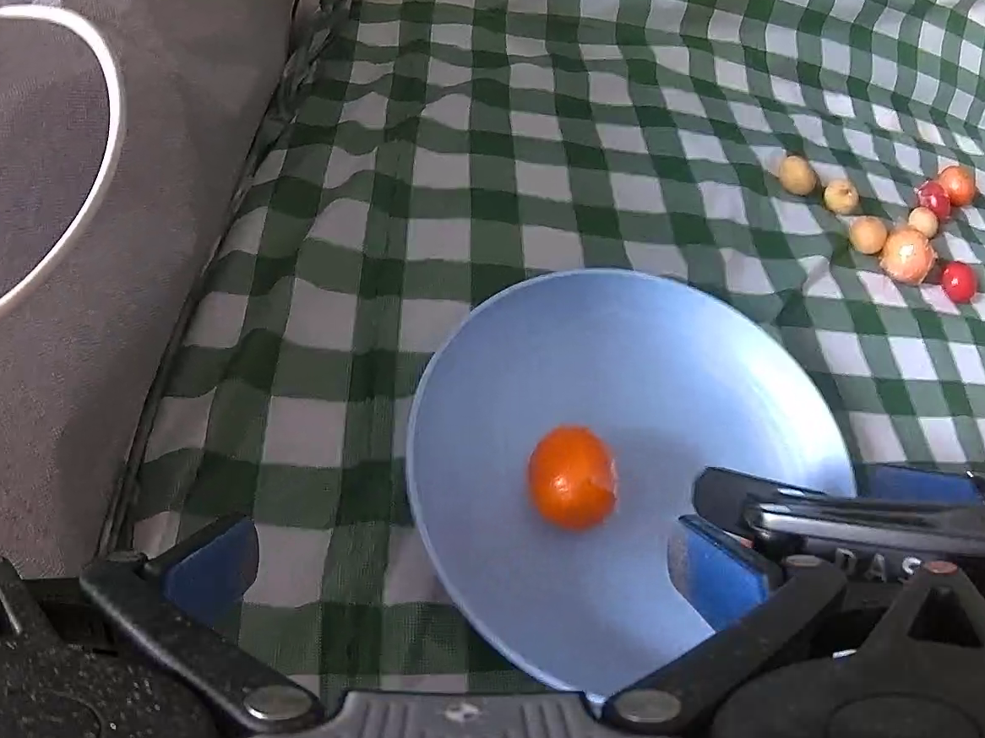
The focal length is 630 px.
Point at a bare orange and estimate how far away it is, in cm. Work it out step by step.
Location: (570, 474)
Endpoints: (572, 425), (572, 529)
Size in the image = 529 − 425 = 104 px
Real size ≈ 3.8 cm
Distance from the camera = focal length × real size / size in the image = 630 × 3.8 / 104 = 23.0 cm
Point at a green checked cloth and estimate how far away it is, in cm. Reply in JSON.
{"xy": [594, 31], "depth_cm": 45.3}
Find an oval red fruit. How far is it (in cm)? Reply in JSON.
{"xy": [960, 279], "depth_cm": 33.8}
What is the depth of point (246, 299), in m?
0.272
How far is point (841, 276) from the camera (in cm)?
34.3
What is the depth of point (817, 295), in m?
0.332
